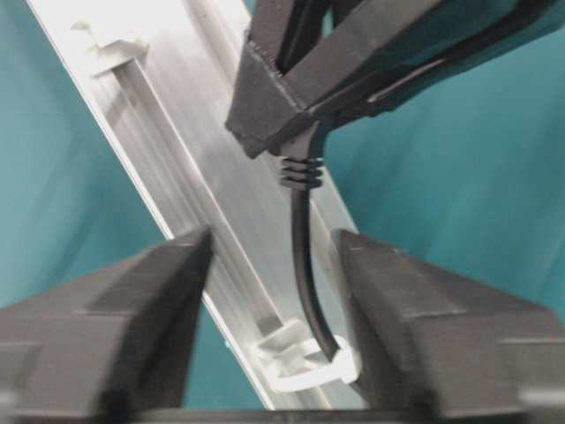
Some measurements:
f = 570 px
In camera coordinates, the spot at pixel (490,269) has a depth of 25.6 cm.
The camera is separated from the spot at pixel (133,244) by 20.9 cm.
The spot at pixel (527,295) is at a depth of 26.4 cm.
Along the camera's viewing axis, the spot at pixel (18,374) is 7.8 cm out.
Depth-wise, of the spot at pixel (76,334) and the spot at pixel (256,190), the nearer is the spot at pixel (76,334).
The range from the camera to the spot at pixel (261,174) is 19.7 cm.
